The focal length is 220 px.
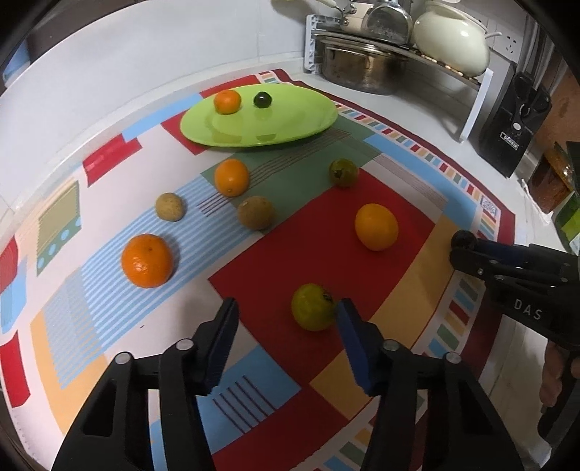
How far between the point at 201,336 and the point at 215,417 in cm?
7.5

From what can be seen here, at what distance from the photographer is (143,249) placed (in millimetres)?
128

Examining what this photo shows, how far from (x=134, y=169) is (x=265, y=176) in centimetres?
18.3

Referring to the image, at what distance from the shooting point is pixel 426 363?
2.59 inches

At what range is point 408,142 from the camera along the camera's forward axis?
263 millimetres

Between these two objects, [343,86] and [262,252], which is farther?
[343,86]

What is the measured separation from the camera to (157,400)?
0.105 m

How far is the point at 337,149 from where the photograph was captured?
24.0 centimetres

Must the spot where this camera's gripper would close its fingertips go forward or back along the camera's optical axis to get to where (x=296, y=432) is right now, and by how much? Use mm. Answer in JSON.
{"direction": "back", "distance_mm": 30}

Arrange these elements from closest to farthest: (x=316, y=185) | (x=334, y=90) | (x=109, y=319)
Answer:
(x=109, y=319) → (x=316, y=185) → (x=334, y=90)

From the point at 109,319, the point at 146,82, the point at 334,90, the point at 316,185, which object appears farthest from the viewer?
the point at 334,90

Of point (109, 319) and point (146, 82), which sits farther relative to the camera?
point (146, 82)

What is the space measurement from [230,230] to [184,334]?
0.294 ft

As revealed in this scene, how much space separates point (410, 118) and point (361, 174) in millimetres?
242

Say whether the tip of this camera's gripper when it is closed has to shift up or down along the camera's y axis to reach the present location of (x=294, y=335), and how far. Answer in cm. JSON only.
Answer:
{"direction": "down", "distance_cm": 2.3}

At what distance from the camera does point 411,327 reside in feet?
0.442

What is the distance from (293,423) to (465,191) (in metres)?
0.312

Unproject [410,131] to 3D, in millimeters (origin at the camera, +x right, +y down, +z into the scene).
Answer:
(198, -184, 286)

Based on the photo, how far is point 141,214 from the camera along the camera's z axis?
189 mm

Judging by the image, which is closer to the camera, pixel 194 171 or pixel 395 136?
pixel 194 171

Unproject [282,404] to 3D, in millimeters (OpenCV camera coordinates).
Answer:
(-3, 96, 111)

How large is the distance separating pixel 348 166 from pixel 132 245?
189 mm

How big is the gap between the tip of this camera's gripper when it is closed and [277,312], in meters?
0.017

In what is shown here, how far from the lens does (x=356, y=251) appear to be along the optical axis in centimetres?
16.8

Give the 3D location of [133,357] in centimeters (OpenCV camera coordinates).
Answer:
(-5.9, 4.3, 6.2)

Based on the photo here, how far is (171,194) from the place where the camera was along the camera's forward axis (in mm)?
173

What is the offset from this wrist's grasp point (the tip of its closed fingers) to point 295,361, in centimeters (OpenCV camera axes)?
(0.5, 3.8, -0.4)
